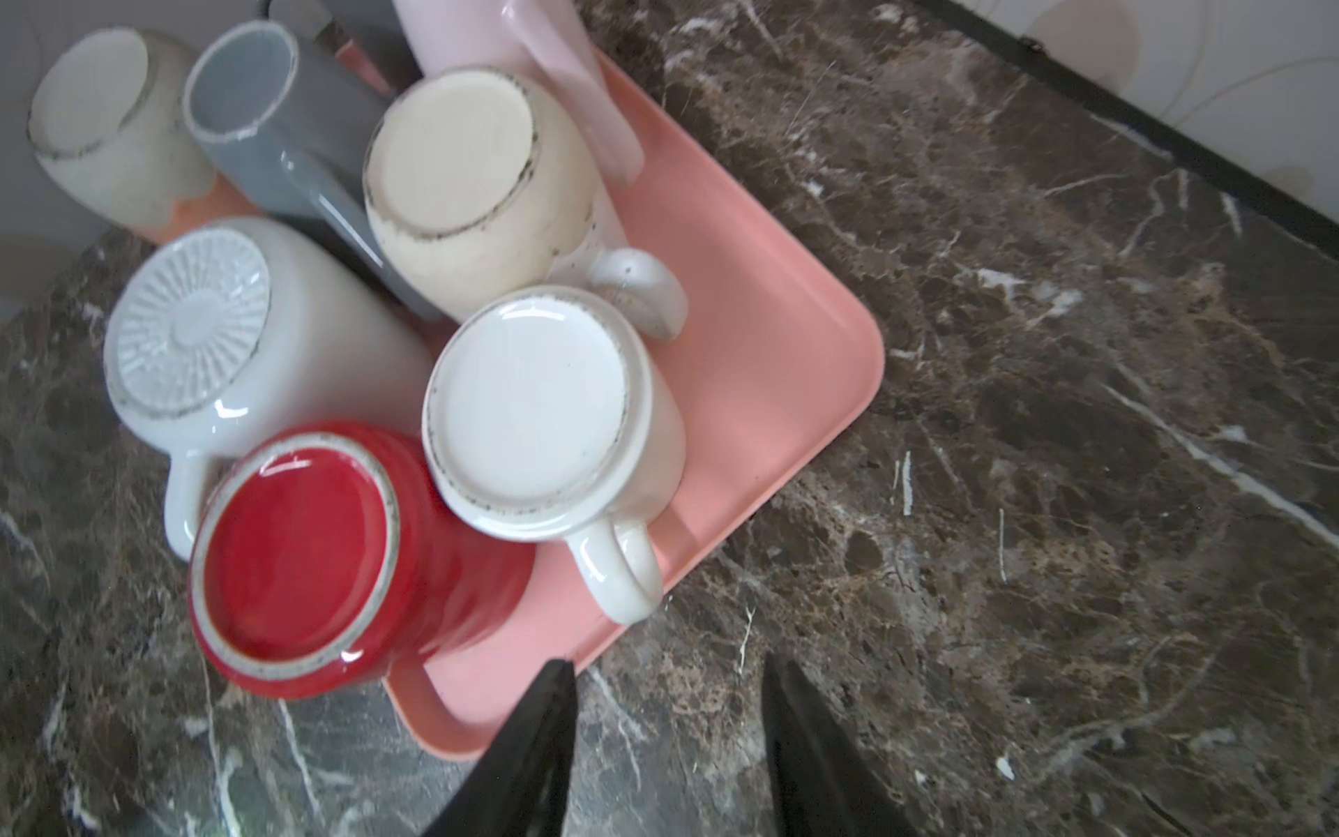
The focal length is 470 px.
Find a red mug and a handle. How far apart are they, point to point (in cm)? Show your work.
Red mug: at (346, 582), depth ~ 14.4 cm
Handle: at (616, 556), depth ~ 15.2 cm
Difference in the image plane ~ 8.3 cm
Depth difference = 15.2 - 14.4 = 0.8 cm
Distance = sqrt(difference in the image plane**2 + depth difference**2) = sqrt(8.3**2 + 0.8**2) = 8.3 cm
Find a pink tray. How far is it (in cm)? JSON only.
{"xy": [774, 364], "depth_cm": 22.4}
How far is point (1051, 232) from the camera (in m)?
0.219
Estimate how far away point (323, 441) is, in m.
0.155
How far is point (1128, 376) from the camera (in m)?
0.200
